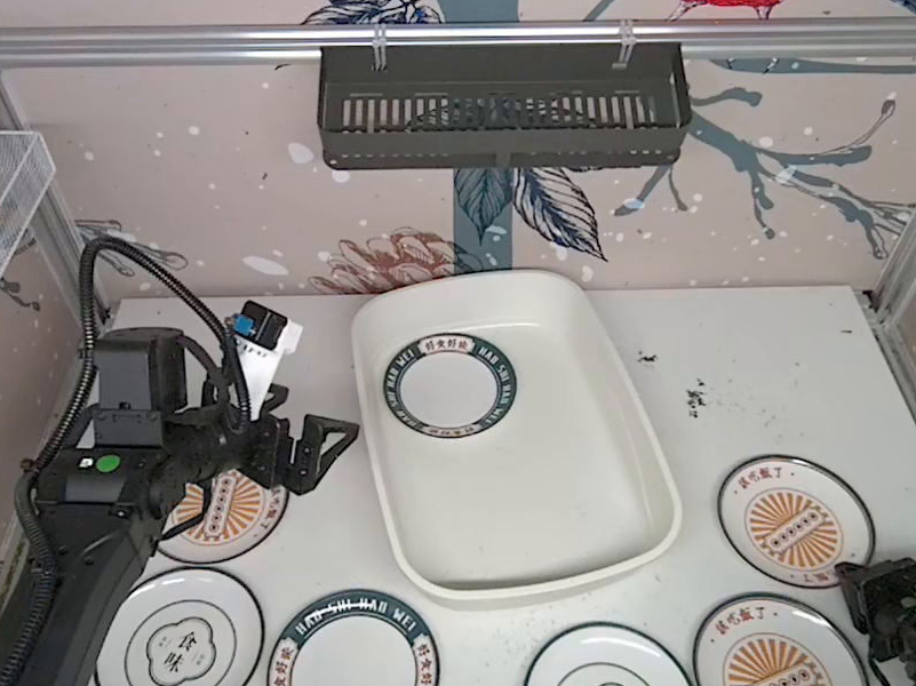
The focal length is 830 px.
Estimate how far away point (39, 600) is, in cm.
48.3
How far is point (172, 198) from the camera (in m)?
1.140
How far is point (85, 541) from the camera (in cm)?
51.6
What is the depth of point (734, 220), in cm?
116.9
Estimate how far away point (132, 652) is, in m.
0.900
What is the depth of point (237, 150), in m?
1.082
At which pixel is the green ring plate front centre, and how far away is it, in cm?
(353, 676), 88.2 cm
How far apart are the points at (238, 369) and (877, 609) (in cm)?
68.0
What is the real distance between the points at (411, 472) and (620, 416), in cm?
27.2
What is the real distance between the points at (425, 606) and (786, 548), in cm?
42.7
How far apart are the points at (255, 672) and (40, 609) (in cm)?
43.9
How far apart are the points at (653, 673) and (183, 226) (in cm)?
84.3
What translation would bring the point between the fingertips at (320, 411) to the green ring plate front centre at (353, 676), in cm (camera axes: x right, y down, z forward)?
2.1, 28.5, 9.0
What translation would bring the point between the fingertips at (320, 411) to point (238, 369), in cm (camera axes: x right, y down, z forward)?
-4.5, -3.8, -13.2
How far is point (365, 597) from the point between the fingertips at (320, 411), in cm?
25.7
